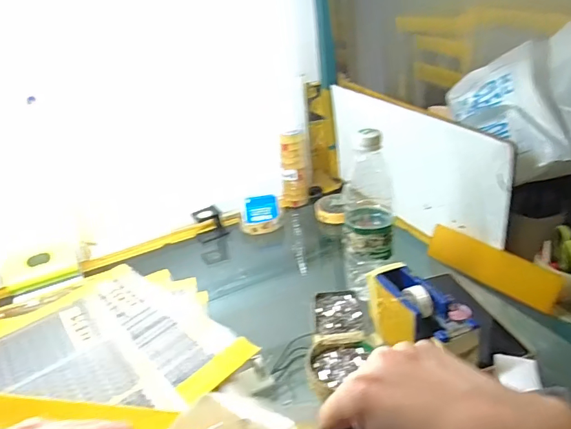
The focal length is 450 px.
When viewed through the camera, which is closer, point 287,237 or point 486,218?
point 486,218

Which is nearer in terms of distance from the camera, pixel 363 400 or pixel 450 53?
pixel 363 400

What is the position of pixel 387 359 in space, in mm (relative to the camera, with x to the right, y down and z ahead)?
(55, 78, 244)

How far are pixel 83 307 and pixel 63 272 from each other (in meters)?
0.105

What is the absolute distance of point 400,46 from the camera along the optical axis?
93.2cm

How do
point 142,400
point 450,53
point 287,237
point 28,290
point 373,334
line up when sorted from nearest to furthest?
point 142,400
point 373,334
point 28,290
point 450,53
point 287,237

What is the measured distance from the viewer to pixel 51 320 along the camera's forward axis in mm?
640

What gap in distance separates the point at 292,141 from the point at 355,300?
36.1 centimetres

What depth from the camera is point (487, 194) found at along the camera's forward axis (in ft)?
1.958

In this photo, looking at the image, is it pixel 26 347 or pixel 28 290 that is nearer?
pixel 26 347

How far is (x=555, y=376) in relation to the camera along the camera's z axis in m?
0.629

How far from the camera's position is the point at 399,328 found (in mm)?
494

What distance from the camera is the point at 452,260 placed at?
2.208 ft

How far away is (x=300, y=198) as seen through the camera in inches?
35.20

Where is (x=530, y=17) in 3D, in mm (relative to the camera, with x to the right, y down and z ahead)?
(347, -279, 641)

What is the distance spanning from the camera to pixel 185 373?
51.7 cm

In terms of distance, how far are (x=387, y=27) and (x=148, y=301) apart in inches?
28.77

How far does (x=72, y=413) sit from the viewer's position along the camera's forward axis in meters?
0.364

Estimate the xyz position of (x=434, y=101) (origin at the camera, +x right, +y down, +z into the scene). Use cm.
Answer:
(29.1, -22.2, 88.6)

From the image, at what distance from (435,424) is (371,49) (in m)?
0.956

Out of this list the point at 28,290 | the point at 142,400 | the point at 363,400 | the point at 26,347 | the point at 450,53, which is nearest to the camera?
the point at 363,400

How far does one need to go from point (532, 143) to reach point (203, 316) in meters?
0.478

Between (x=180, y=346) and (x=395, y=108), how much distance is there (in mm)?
476
